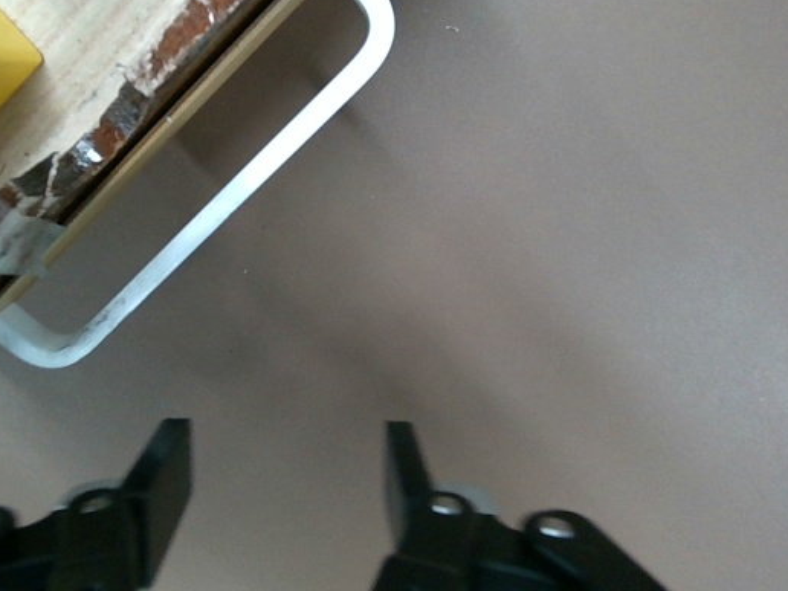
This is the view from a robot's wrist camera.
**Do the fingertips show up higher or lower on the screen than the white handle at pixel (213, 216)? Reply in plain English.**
In the photo, the fingertips appear lower than the white handle at pixel (213, 216).

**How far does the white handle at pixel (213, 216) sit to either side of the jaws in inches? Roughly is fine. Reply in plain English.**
Seen from the wrist camera, the white handle at pixel (213, 216) is offset from the fingertips by 1 in to the left.

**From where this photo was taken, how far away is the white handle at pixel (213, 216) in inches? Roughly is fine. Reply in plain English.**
From the viewpoint of this photo, the white handle at pixel (213, 216) is 7 in away.

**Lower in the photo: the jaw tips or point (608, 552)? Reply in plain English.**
In the photo, point (608, 552) appears lower than the jaw tips.

